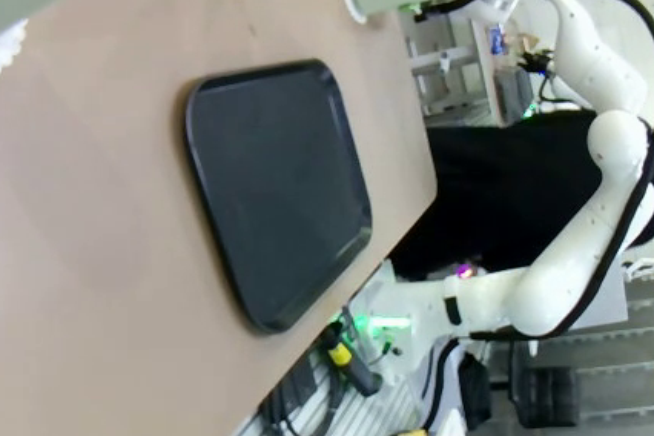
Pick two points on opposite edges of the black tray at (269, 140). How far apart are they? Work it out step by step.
Real size ~ 26.4 cm
Edges: (250, 71), (312, 303)
Apparent size = sqrt((312 - 250)**2 + (303 - 71)**2) = 240 px
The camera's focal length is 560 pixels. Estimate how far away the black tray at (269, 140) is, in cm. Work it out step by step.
Distance = focal length * real size / apparent size = 560 * 26.4 / 240 = 61.6 cm
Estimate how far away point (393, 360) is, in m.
1.10
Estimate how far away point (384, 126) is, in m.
0.93
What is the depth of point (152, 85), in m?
0.43
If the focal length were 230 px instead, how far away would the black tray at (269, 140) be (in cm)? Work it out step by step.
Distance = focal length * real size / apparent size = 230 * 26.4 / 240 = 25.3 cm
